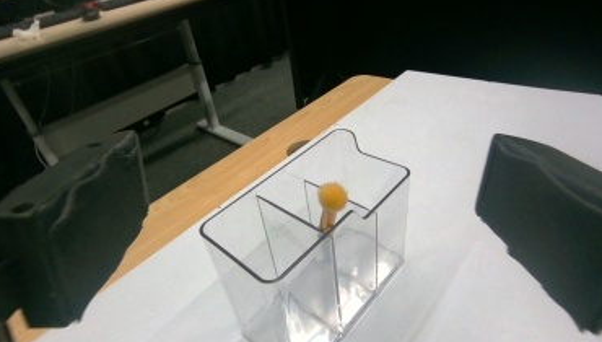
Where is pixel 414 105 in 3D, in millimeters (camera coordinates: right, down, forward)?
(156, -92, 494)

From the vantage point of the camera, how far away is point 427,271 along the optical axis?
27.5 cm

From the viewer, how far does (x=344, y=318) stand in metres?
0.233

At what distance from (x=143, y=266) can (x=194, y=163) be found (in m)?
1.448

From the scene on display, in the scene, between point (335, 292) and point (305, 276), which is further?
point (335, 292)

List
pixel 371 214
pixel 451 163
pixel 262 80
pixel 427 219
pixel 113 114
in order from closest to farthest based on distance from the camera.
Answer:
pixel 371 214 → pixel 427 219 → pixel 451 163 → pixel 113 114 → pixel 262 80

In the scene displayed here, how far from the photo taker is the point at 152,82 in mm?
1627

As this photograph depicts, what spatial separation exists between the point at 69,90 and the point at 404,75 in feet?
4.574

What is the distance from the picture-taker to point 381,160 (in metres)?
0.248

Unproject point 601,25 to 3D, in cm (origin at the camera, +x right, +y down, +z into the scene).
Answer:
(53.4, -26.0, 64.2)

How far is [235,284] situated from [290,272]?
48 millimetres

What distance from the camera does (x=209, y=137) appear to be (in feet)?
6.235

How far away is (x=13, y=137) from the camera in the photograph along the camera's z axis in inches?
54.05

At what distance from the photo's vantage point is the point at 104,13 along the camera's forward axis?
117.3 cm

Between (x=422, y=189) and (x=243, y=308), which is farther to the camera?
(x=422, y=189)

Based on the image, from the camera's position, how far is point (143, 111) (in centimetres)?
164.2

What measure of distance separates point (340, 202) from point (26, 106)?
156.6cm
